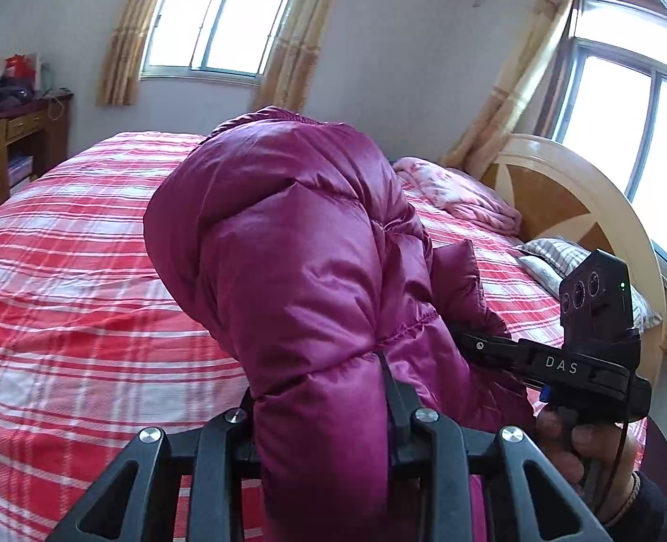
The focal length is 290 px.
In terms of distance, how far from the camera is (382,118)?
2.101 meters

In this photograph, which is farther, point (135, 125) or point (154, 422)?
point (135, 125)

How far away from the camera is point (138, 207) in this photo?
0.465 meters

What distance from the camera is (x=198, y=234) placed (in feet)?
0.357

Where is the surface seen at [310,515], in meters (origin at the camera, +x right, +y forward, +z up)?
(-0.007, 0.068, -0.077)

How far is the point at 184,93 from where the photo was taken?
161.8 centimetres

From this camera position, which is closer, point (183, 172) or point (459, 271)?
point (183, 172)

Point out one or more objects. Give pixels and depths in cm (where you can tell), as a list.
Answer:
- red plaid bed (65,290)
- magenta puffer jacket (297,261): 9.9 cm
- pillow (562,261): 76.3 cm
- wooden headboard (576,195)
- pink blanket (458,190): 110.9 cm

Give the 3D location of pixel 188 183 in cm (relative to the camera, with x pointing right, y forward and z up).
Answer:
(-6.3, 11.3, 3.9)

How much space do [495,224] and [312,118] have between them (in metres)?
1.528

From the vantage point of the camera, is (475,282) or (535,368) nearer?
(535,368)

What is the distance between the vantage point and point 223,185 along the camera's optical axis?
0.107 m

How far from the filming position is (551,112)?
1054mm

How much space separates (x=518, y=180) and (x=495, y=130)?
1.029 feet

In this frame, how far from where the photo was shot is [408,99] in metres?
2.046

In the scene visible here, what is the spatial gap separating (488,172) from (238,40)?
1937 mm

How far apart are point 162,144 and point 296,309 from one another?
3.741 feet

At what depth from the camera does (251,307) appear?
94 mm
